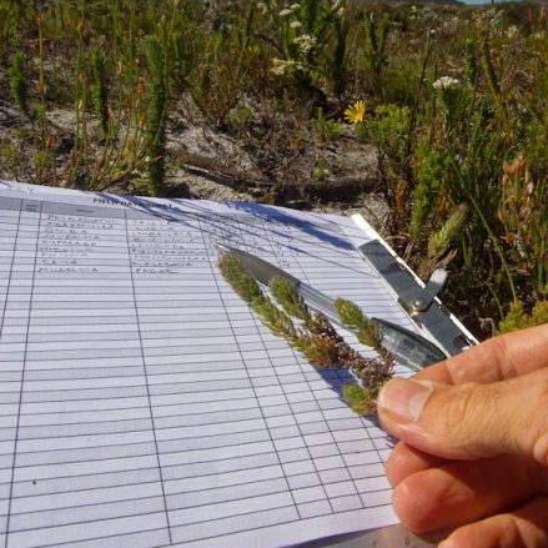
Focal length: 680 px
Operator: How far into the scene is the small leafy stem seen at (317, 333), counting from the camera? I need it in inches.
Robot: Around 9.3 inches
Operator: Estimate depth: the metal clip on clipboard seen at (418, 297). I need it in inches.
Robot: Around 12.9 inches
